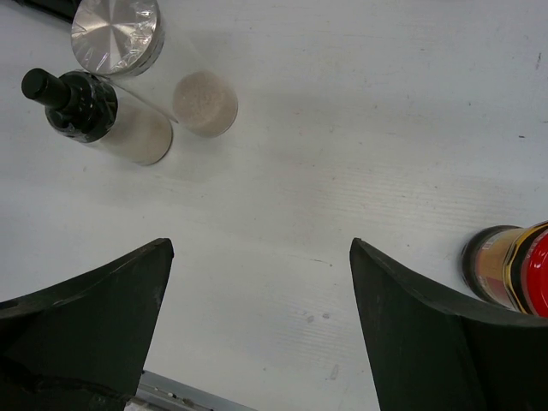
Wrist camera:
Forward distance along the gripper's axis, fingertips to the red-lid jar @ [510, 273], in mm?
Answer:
About 9 mm, forward only.
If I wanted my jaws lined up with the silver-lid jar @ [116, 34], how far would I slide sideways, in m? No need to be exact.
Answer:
That's 0.10 m to the left.
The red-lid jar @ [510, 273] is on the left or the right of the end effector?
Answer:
It's right for the red-lid jar @ [510, 273].
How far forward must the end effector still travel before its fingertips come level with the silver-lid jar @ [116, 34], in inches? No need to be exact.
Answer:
6 in forward.
